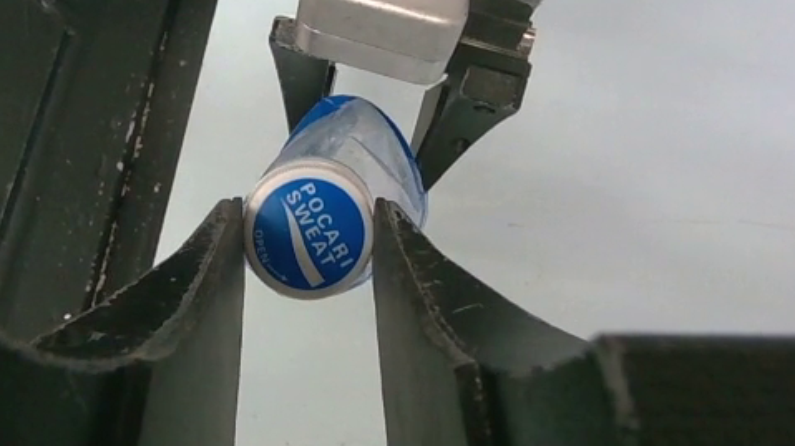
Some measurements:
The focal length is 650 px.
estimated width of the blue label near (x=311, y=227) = 0.024 metres.
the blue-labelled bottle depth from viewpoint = 0.152 metres.
